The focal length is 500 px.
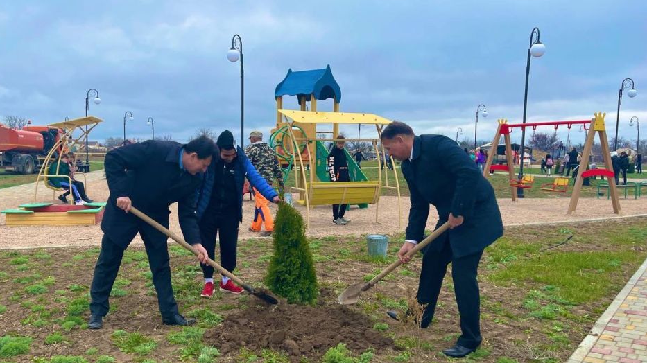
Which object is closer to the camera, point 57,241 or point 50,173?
point 57,241

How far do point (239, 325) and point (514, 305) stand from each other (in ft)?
8.69

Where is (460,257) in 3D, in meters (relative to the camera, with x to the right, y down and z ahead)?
(0.97, 0.54, 3.52)

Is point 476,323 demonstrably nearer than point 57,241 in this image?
Yes

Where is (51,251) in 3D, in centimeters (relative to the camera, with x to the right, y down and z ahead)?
(-371, 96, 675)

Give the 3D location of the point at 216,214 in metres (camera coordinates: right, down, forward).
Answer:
(-1.03, 0.32, 4.75)

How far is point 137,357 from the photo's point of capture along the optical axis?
11.2 ft

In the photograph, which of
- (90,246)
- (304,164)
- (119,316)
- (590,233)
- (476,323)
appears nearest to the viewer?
(476,323)

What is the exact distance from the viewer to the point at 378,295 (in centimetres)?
491

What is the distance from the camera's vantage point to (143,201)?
13.1 ft

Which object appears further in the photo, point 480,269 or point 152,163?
point 480,269

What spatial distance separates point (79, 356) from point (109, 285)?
813 mm

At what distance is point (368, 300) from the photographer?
4.80m

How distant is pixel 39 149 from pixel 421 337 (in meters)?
28.4

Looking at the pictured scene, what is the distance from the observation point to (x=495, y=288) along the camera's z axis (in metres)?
5.38

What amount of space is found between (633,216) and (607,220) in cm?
120

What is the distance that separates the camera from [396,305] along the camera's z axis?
4.67 metres

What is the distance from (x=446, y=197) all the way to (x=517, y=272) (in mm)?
2851

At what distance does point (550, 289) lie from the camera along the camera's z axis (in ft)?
17.4

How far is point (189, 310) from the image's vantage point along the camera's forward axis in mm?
4439

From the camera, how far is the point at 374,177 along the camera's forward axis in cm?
2377

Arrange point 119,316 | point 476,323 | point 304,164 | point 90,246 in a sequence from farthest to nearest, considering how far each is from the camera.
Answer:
point 304,164 > point 90,246 > point 119,316 > point 476,323

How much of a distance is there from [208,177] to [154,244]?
0.79m
